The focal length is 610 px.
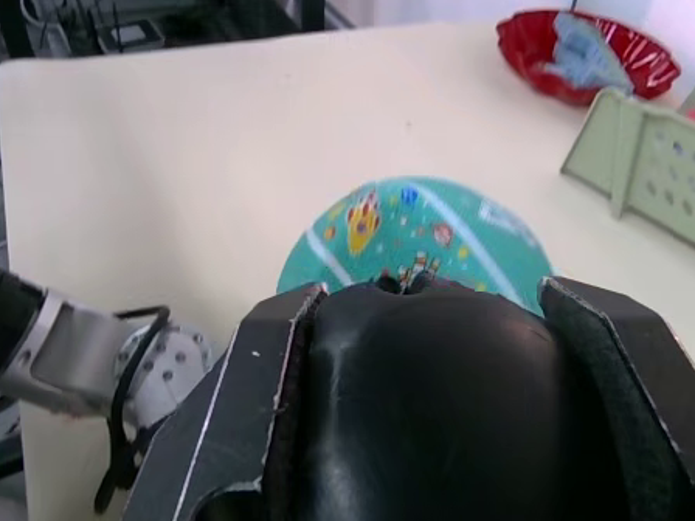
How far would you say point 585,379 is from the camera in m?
0.073

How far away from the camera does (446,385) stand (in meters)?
0.067

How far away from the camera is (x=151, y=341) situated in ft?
1.117

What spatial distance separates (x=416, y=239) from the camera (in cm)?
31.2

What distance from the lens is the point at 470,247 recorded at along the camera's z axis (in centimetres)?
30.9

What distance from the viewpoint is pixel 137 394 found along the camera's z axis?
13.06 inches

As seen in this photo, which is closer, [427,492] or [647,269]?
[427,492]

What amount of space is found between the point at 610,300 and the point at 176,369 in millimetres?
295

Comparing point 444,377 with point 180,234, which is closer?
point 444,377

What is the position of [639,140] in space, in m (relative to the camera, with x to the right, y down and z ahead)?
(0.262, -0.108, 0.530)

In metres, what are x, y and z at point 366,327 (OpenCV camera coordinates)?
(0.002, 0.008, 0.073)

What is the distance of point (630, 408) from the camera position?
0.208 feet

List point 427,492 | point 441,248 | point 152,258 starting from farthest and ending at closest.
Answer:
point 152,258 > point 441,248 > point 427,492

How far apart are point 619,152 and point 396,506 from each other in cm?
55.9

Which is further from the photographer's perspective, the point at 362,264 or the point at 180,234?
the point at 180,234

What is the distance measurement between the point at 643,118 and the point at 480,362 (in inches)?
20.84

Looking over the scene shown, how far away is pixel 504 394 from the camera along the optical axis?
67 millimetres

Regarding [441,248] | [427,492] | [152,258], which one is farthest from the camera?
[152,258]

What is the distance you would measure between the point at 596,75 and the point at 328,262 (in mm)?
513

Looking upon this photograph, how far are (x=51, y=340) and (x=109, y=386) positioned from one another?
39mm

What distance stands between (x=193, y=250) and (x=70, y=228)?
10.8cm

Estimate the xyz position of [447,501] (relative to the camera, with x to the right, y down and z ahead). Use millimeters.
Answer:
(10, 25, 62)

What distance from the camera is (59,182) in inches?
22.34
